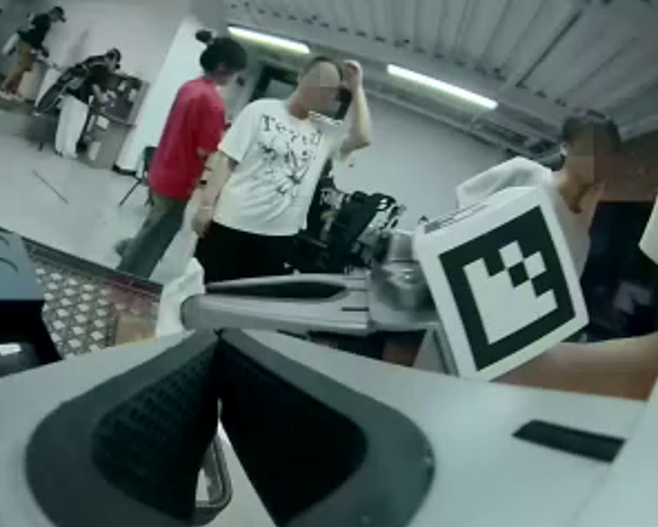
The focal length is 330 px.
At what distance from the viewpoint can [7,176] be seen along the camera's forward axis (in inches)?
74.86

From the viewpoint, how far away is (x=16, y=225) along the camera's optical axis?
1588 millimetres

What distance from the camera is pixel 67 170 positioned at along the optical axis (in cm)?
277.3

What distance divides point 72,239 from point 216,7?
384.6 cm

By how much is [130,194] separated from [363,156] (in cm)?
313.2

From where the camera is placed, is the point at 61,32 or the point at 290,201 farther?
the point at 61,32

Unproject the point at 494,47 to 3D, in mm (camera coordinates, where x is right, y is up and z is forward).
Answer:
(1702, 1867, 2790)

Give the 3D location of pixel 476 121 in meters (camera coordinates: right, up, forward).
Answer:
(2.021, 1.719, 4.227)

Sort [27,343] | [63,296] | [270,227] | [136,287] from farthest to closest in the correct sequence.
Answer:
[270,227] → [136,287] → [63,296] → [27,343]

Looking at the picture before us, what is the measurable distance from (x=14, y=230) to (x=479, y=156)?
5.40 m

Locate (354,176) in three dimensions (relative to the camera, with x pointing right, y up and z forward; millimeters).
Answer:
(384, 1173, 4671)

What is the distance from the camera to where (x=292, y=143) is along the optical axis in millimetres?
1392

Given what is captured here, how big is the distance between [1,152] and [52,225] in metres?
1.40

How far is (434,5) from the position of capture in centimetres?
247.3

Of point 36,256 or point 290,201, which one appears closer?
point 36,256

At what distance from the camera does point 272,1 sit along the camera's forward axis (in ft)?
10.57

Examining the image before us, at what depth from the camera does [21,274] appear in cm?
47.5

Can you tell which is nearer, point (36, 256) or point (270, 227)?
point (36, 256)

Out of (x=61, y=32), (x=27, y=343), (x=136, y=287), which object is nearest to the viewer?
(x=27, y=343)

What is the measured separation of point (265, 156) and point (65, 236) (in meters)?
1.70

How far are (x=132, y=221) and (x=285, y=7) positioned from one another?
3.15 metres

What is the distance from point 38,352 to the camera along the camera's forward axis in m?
0.47

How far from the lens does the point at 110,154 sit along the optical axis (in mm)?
3499
